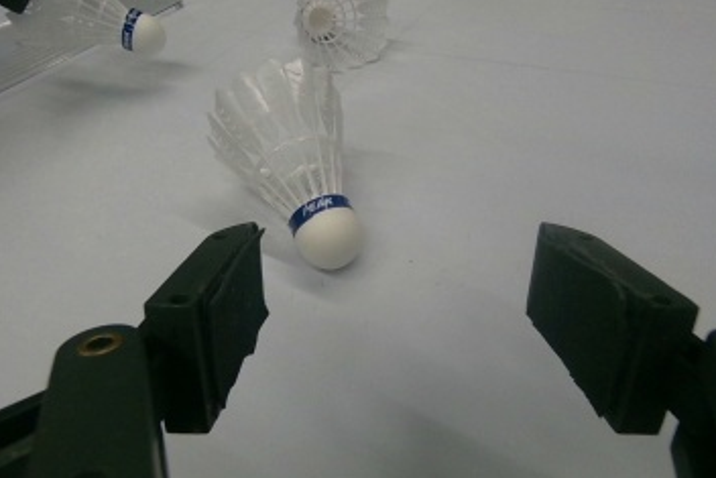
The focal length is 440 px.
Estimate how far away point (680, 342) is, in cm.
6.7
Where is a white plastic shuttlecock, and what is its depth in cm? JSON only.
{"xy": [277, 116], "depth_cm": 17.2}
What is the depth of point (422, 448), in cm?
12.6
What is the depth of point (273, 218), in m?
0.199
